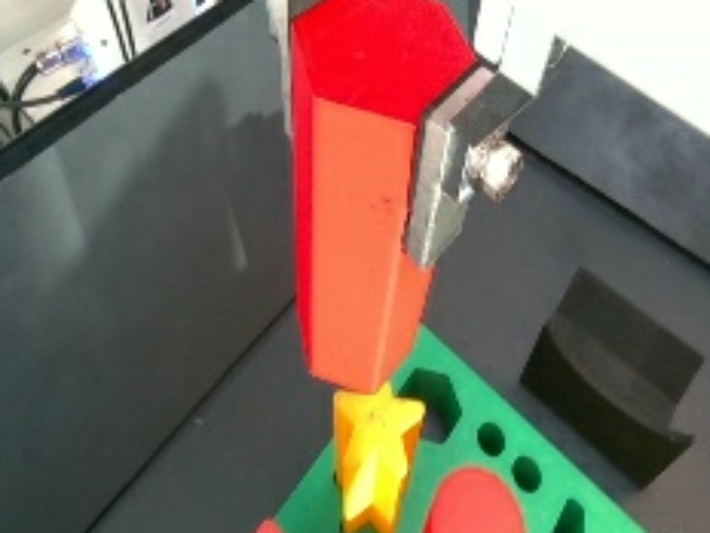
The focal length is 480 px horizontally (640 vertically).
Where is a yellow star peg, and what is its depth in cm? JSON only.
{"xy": [377, 436], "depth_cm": 27.5}
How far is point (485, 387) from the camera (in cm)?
39.9
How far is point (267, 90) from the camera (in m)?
0.479
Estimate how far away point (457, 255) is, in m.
0.530
